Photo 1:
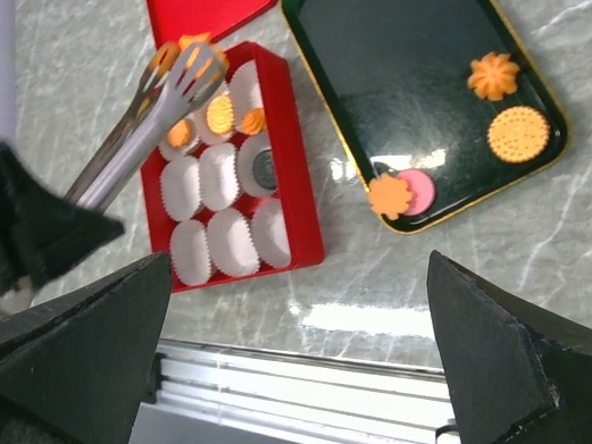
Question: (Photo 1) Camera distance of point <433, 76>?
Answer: 423 mm.

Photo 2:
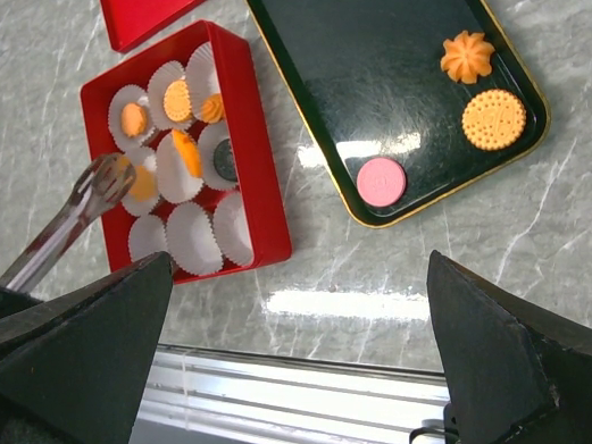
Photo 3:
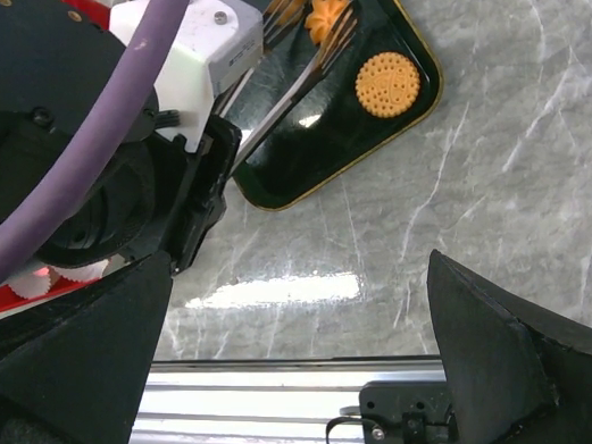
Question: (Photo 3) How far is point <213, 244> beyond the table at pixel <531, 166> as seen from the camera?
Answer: 93 mm.

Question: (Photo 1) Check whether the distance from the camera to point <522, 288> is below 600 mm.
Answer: Yes.

